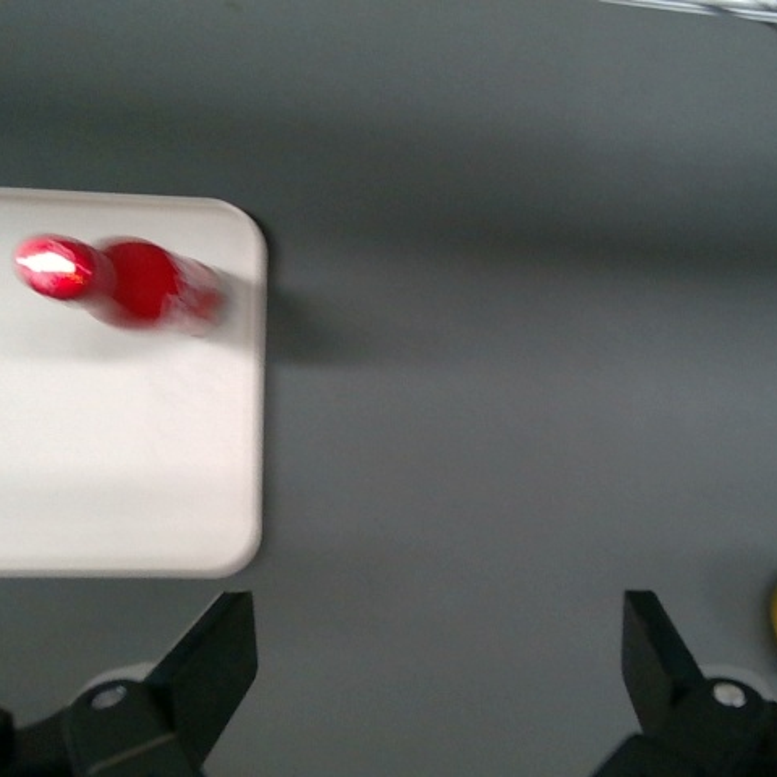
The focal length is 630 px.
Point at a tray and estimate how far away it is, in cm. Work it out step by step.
Location: (91, 470)
Opposite edges: (104, 575), (107, 194)
Size in the image = √((107 - 104)² + (575 - 194)²) = 381 px
Actual size ≈ 27.5 cm
Distance from the camera = focal length · actual size / size in the image = 630 · 27.5 / 381 = 45.5 cm
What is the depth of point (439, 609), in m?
0.48
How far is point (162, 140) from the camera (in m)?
0.44
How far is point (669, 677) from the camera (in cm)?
10.3
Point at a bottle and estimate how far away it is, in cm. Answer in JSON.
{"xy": [122, 279], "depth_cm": 31.0}
